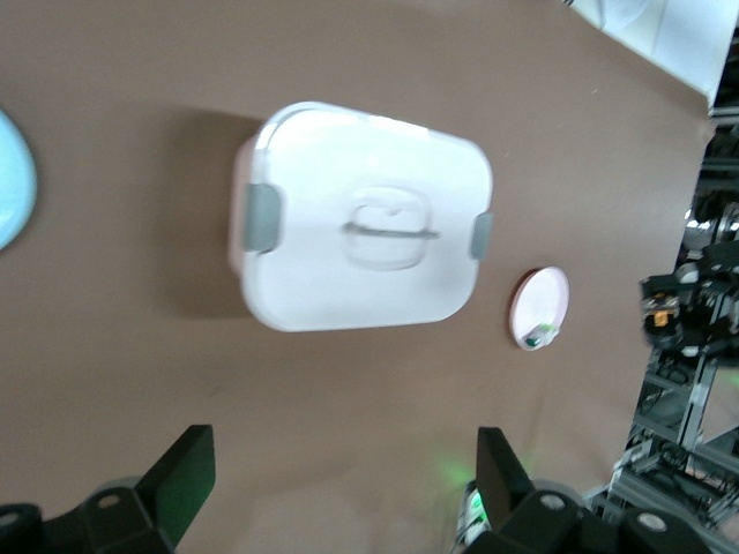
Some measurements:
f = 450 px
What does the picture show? A gripper's dark fingers are over a brownish surface holding a lidded white container and a small round white dish, with metal-framed equipment at the right.
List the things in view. A white lidded container with grey clips, a small round white dish with a little item in it, part of a light-blue round object, dark gripper fingers, and metal-framed equipment.
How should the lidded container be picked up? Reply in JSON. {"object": "white lidded container", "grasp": "by the handle on the lid, if the side clips are fastened", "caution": "keep it level and lift slowly"}
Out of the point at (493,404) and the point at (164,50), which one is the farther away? the point at (493,404)
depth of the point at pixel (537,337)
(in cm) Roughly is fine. 99 centimetres
